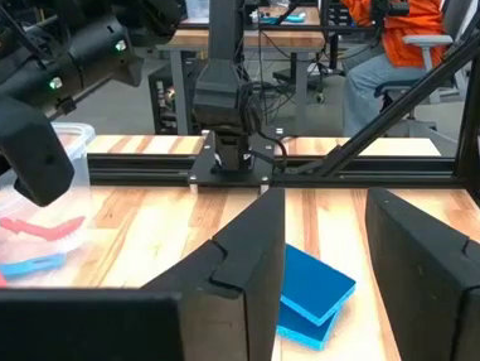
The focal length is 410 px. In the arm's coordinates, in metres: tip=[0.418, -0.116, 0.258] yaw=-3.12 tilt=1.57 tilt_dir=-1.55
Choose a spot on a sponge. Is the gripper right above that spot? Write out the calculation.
Sponge: pixel (311, 293)
Where the gripper would land: below the picture
Gap right in the picture ≈ 0.004 m
Gap up in the picture ≈ 0.225 m
Picture right, in the arm's axes = (cos(yaw), sin(yaw)) = (cos(-3.12), sin(-3.12)) = (-1.000, -0.022)
Picture up, in the arm's axes = (-sin(yaw), cos(yaw)) = (0.022, -1.000)
Move = gap right × picture right + gap up × picture up = 0.004 × (-1.000, -0.022) + 0.225 × (0.022, -1.000) = (0.001, -0.225) m
Target = tip + move = (0.418, -0.116) + (0.001, -0.225) = (0.419, -0.341) m
Distance to move = √(0.001² + (-0.225)²) = 0.225 m
Lined up (within 0.02 m)? 0.225 ≥ 0.02, so no
